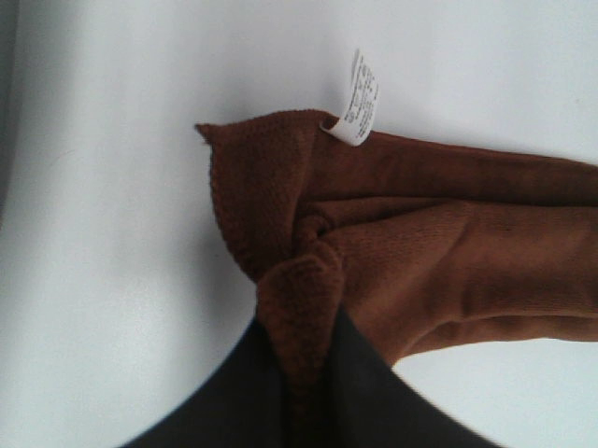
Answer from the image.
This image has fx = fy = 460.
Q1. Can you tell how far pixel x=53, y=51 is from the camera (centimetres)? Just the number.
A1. 23.1

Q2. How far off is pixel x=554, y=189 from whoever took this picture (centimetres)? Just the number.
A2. 26.6

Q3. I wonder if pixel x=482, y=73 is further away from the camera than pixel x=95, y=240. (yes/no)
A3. Yes.

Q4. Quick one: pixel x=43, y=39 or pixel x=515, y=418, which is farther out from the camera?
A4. pixel x=515, y=418

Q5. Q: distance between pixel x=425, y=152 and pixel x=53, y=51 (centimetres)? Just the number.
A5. 19.5

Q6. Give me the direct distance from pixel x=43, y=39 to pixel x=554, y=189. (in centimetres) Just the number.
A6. 28.4

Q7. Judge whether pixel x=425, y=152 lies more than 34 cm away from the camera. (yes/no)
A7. No.

